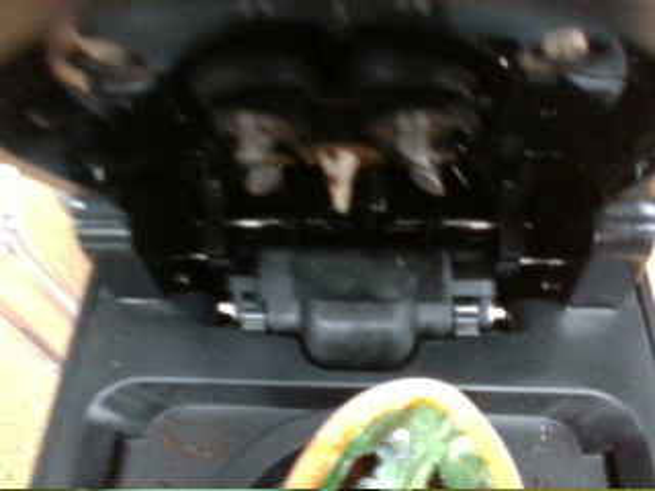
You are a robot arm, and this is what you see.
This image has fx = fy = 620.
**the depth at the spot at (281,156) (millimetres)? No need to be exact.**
Around 79 mm.

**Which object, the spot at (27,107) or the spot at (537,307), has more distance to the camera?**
The spot at (537,307).

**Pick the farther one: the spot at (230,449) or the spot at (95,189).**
The spot at (230,449).

